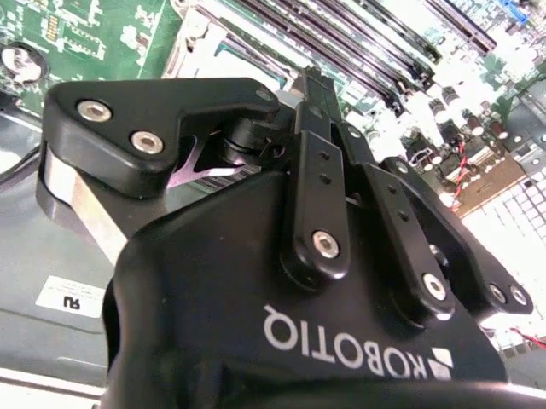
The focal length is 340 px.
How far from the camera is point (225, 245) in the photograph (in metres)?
0.07

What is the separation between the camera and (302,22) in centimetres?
17.5

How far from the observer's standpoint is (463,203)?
223 millimetres

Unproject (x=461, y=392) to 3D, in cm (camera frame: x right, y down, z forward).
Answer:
(3.7, 3.7, 6.4)

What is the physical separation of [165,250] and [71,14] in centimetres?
16.6

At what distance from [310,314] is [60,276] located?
0.18 meters

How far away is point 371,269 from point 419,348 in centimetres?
2.1

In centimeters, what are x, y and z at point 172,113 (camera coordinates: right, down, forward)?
(-2.8, -2.5, 9.6)

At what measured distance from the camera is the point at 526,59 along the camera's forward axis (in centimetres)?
18.8

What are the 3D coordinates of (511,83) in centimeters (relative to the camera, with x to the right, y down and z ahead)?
(14.2, -6.9, 19.8)

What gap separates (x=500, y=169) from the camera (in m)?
0.21

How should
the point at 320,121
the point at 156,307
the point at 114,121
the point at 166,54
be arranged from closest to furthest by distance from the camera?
the point at 156,307 → the point at 114,121 → the point at 320,121 → the point at 166,54

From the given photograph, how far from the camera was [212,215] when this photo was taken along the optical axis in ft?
0.25

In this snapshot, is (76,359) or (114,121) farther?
(76,359)

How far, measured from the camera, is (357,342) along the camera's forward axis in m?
0.07

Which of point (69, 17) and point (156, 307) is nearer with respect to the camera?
point (156, 307)

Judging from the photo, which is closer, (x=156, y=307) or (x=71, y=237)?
(x=156, y=307)

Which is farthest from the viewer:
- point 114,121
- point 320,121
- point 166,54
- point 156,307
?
point 166,54

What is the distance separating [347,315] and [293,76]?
15.5 cm

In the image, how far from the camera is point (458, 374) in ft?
0.25

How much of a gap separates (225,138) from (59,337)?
141 millimetres

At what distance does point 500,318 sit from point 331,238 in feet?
0.20

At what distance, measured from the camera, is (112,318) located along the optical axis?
0.220 ft
